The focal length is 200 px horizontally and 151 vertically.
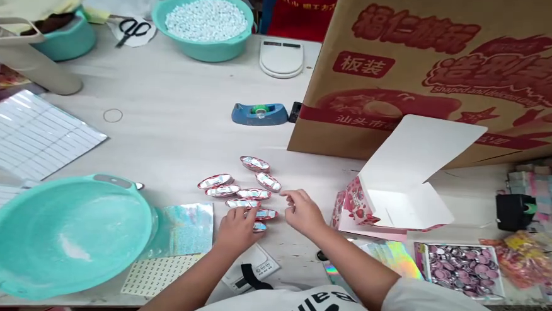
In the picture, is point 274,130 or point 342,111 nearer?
point 342,111

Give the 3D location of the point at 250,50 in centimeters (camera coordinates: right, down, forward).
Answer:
(-8.7, -50.6, 82.4)

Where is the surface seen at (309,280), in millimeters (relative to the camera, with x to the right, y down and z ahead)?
(93, 461, 485)

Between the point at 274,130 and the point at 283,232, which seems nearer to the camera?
the point at 283,232

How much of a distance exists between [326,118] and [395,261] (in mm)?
573

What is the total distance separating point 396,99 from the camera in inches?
13.62

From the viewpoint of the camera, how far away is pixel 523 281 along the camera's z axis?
1.605 feet

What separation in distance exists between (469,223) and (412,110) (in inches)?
25.15

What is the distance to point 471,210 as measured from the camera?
0.629 m

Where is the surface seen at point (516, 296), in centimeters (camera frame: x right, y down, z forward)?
(75.0, 58.0, 49.0)

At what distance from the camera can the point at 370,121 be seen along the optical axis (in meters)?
0.422

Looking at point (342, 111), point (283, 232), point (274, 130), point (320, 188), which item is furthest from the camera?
point (274, 130)

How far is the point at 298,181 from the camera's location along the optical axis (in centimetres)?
64.0

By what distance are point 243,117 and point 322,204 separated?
0.444 meters

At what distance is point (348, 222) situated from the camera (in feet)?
1.583

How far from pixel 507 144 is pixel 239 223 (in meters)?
0.664

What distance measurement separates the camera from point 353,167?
647 millimetres

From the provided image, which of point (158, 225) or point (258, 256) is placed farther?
point (158, 225)

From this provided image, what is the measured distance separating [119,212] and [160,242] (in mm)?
157

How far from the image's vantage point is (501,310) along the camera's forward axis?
100.4cm

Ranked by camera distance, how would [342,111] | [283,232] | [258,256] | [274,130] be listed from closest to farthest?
[342,111]
[258,256]
[283,232]
[274,130]

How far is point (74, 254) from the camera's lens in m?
0.499

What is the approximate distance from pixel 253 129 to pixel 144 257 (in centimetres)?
57.8
